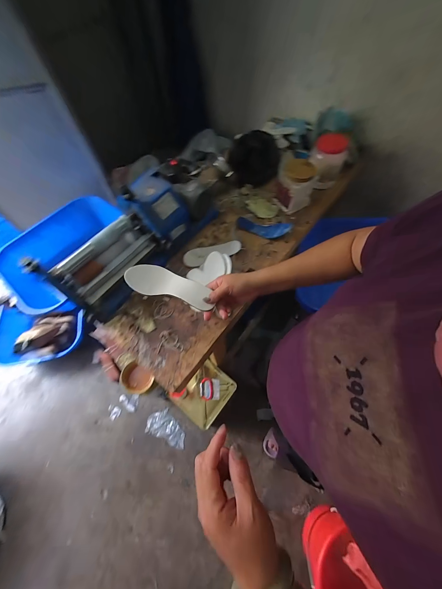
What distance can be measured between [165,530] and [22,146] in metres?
1.897

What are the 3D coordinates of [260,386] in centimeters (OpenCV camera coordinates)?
(22.1, 51.5, 127.8)

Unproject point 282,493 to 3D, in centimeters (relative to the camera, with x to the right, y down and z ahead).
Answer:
(29.8, 95.9, 110.6)

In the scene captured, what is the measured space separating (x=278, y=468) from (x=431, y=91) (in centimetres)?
190.5

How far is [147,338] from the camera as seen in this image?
2.556ft

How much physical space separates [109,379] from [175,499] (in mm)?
721

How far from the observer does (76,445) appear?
50.03 inches

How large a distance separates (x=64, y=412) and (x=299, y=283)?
5.220 ft

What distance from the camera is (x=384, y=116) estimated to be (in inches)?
43.95

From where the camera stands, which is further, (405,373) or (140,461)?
(140,461)

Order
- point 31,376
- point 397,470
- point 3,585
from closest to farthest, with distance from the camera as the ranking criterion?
point 397,470 < point 3,585 < point 31,376

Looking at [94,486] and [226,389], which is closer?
[226,389]

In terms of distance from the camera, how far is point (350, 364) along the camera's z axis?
0.755ft

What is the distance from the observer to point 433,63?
95.2cm

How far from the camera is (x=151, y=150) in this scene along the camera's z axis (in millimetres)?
1635

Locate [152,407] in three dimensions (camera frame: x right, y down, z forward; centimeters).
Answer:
(-39.4, 64.8, 131.2)

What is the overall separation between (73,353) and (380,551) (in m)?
1.699

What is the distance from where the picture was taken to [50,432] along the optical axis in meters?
1.318

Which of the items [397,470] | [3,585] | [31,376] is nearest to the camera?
[397,470]

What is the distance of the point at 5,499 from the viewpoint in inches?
45.27

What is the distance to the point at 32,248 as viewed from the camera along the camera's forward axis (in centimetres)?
118.5

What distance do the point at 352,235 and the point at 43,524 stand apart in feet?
5.880
